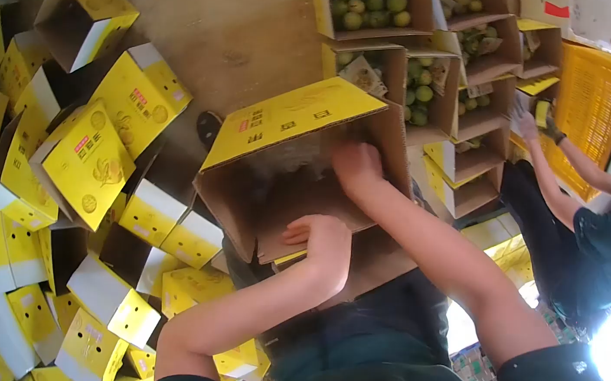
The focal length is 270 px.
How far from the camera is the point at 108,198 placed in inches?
26.45

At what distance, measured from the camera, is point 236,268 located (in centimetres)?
55.9

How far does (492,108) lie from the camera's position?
2.573ft

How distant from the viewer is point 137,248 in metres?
0.903

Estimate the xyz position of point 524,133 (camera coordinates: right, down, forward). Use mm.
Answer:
(739, -185, 661)

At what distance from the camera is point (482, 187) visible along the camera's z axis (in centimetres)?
102.1

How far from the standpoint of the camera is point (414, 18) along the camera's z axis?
1.935 ft

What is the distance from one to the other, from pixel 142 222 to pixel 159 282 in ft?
0.749

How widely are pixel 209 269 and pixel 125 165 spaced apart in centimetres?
53.5

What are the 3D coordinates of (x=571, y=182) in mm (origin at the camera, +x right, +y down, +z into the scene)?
(1120, -11, 702)

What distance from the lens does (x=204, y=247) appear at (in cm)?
90.3

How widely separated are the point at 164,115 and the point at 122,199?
40.1 centimetres

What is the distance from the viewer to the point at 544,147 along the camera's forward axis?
2.714 feet

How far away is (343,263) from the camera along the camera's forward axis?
0.334 m

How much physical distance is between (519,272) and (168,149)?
6.731 feet

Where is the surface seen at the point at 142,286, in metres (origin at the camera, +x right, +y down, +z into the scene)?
(-0.576, 0.337, 0.757)

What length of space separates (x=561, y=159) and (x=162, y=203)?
5.209ft
